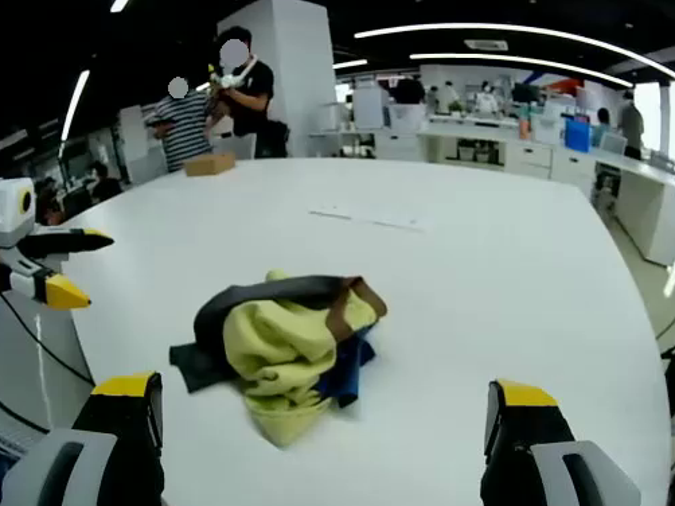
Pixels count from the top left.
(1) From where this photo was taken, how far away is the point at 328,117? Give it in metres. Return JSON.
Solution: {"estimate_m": 2.727}
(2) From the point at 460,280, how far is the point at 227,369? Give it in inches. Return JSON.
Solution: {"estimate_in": 13.0}
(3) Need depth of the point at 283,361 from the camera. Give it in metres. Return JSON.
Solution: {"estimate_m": 0.245}
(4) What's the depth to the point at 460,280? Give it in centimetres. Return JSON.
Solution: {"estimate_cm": 38.9}
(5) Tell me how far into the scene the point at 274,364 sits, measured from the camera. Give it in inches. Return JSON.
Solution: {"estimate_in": 9.7}
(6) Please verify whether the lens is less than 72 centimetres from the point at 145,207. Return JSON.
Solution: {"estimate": false}
